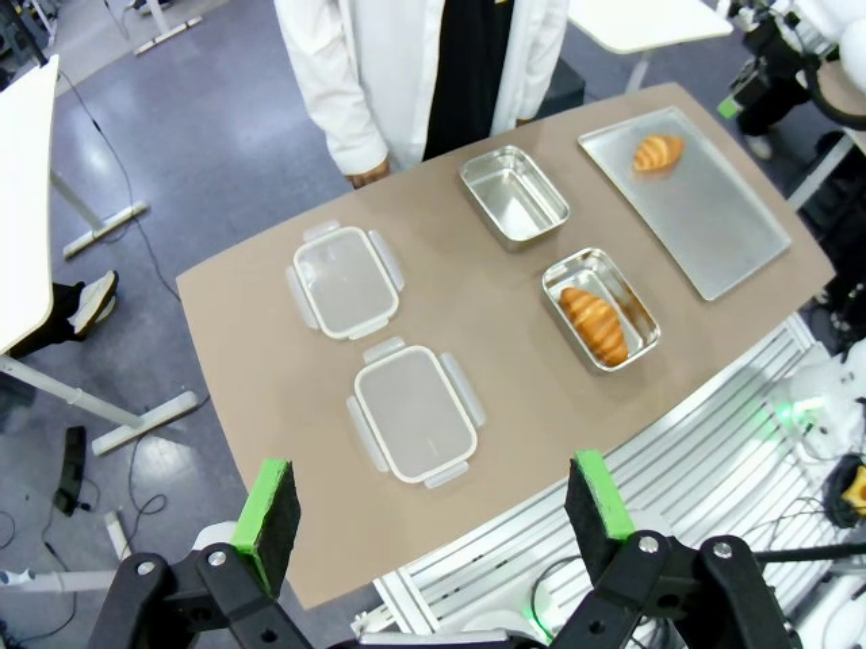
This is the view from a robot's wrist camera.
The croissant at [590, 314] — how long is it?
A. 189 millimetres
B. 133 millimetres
B
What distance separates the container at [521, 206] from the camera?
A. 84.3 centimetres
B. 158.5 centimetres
A
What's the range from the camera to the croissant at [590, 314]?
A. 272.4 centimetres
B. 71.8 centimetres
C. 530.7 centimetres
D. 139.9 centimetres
B
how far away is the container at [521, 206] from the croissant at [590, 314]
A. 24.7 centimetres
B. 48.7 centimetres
A
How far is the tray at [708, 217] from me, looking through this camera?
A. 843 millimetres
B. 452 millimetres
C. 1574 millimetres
A
